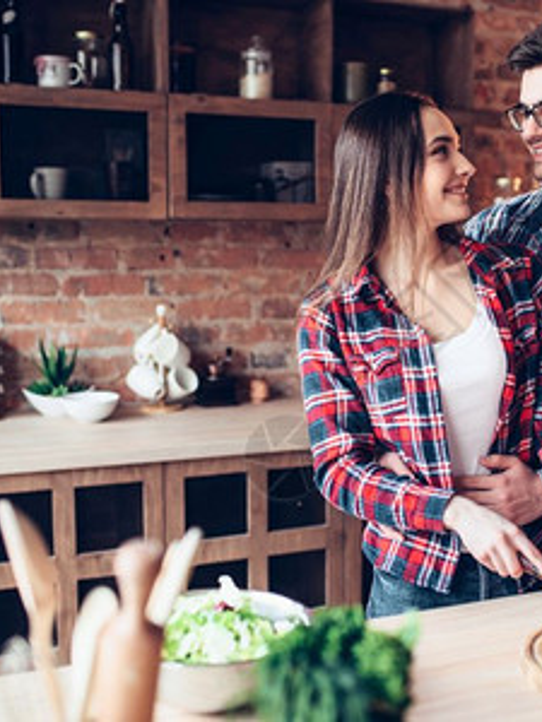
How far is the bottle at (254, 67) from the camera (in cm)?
312.1
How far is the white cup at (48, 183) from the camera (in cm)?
283.0
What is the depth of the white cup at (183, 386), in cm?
322.7
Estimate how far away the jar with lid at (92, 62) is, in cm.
290.4
